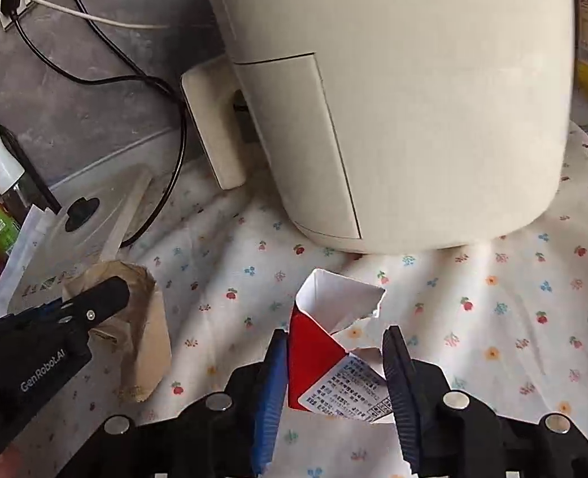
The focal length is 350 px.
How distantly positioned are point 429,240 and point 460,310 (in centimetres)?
4.7

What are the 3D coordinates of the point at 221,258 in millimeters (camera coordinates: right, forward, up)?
(-54, 255, -14)

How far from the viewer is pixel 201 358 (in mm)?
203

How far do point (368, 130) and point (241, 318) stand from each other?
0.458ft

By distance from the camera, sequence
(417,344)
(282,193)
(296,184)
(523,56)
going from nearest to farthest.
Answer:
1. (523,56)
2. (417,344)
3. (296,184)
4. (282,193)

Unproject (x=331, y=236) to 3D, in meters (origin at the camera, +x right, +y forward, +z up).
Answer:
(0.023, 0.210, 0.001)

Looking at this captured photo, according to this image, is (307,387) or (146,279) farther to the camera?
(146,279)

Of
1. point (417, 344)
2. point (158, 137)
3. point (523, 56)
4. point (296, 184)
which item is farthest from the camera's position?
point (158, 137)

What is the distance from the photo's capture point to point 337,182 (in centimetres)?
17.8

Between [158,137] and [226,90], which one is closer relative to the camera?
[226,90]

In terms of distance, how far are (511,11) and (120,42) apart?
39.8 centimetres

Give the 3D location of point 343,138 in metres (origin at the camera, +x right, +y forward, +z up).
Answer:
(0.022, 0.158, 0.047)

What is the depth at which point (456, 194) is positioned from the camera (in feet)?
0.551

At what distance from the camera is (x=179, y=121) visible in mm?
402

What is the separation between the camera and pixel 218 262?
256 mm

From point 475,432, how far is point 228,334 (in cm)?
17.7

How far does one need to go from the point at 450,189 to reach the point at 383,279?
69mm

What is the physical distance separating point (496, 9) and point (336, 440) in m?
0.209

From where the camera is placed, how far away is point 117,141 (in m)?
0.417

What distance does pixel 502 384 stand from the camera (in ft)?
0.448

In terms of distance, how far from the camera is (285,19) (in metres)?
0.126

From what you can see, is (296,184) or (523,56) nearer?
(523,56)

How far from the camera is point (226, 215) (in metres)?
0.305
